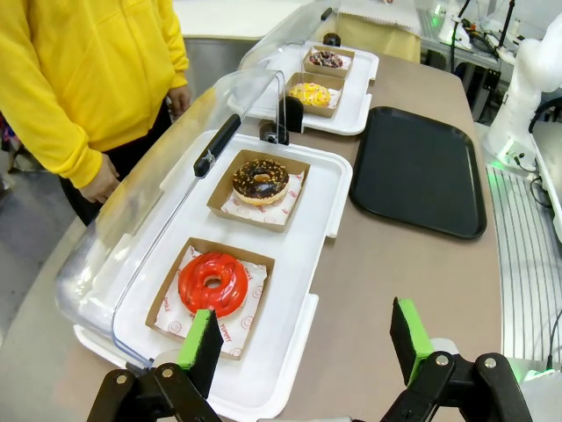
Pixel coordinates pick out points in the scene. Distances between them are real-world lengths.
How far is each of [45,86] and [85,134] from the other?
13.3 cm

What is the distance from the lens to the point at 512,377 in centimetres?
6.9

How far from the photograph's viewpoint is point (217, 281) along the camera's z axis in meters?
0.41

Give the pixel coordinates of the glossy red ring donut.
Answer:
(212, 283)

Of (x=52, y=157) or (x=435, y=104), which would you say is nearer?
(x=52, y=157)

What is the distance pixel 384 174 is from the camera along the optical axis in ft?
1.89

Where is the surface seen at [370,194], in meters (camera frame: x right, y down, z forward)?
(0.157, -0.037, 0.544)

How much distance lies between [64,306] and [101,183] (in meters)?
0.41

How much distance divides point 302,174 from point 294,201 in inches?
2.47

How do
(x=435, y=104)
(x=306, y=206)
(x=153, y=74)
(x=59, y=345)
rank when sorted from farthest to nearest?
(x=59, y=345), (x=435, y=104), (x=153, y=74), (x=306, y=206)

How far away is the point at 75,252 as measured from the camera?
0.865ft

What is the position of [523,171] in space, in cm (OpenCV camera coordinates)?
(77.5, -14.0, 79.9)

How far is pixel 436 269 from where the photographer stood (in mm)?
452

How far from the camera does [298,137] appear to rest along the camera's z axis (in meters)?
0.64

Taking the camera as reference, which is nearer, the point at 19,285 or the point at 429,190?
the point at 429,190

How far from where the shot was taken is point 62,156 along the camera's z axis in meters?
0.49

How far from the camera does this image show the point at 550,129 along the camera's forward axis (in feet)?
2.51

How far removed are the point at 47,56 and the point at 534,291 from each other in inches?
44.61

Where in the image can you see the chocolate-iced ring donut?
[260, 181]
